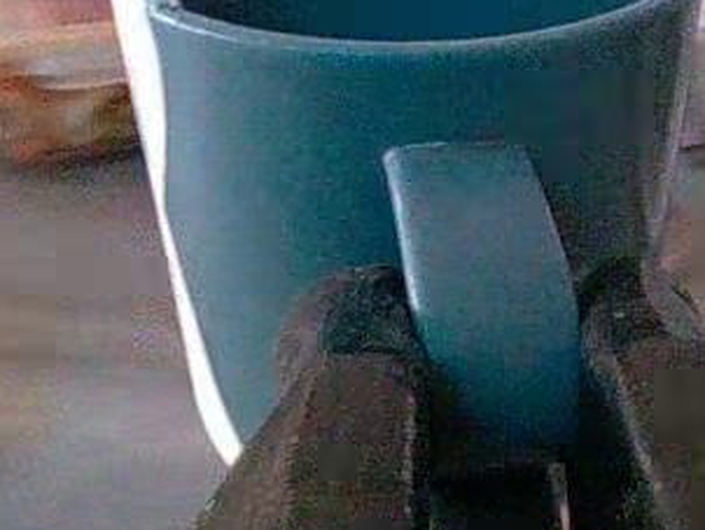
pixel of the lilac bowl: Lilac bowl not found
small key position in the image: Small key not visible
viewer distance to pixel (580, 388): 79 mm
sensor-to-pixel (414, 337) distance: 81 mm
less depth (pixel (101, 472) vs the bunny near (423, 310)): Can't see any bunny
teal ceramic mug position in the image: (395, 138)
